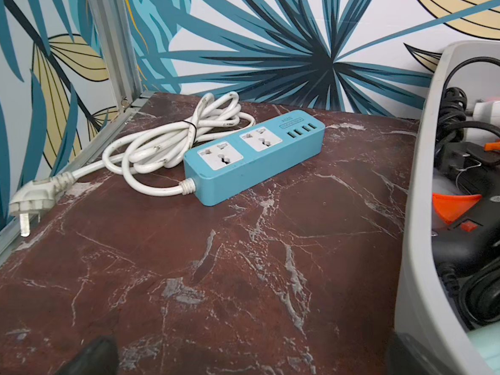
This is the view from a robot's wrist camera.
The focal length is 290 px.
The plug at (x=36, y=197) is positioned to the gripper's left.
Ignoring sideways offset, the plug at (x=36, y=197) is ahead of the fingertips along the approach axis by 160 mm.
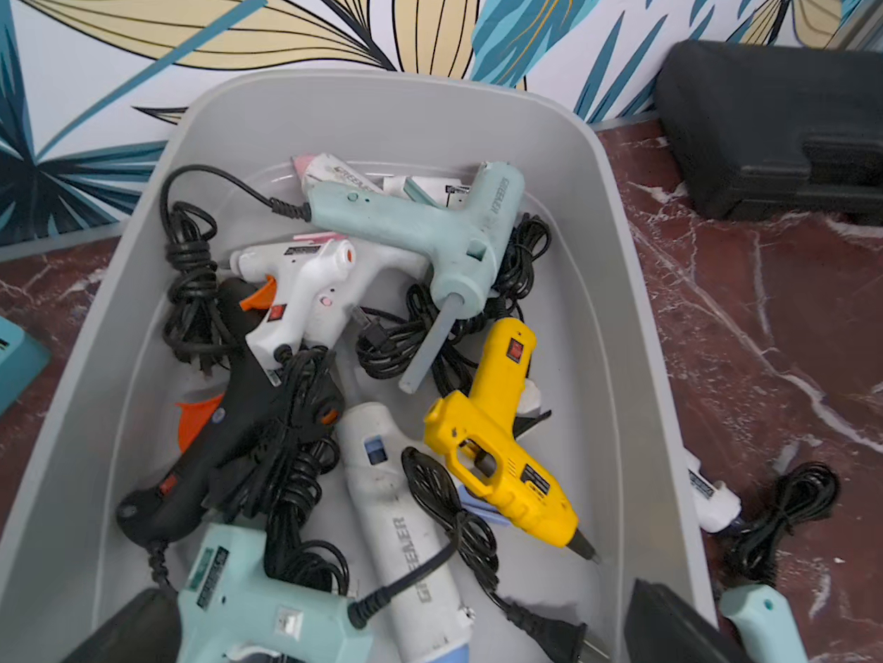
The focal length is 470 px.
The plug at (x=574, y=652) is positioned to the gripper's right.
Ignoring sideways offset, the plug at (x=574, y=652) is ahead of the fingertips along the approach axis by 100 mm.
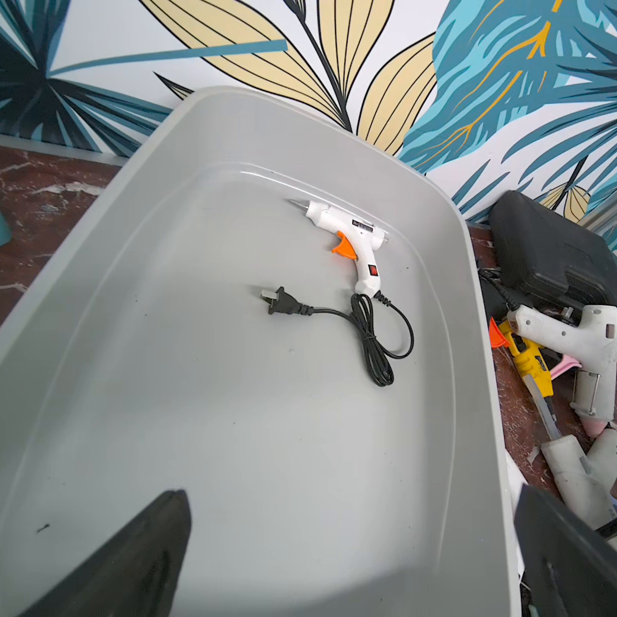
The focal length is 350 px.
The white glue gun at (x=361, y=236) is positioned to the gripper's right.
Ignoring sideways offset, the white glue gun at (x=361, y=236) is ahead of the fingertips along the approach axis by 354 mm.
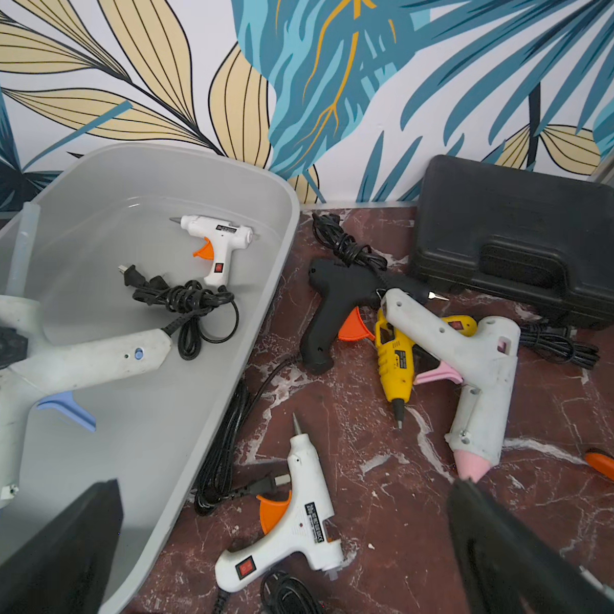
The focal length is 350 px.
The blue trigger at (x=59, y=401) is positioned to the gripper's left.
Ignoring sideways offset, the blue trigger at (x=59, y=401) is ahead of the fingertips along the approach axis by 164 mm.
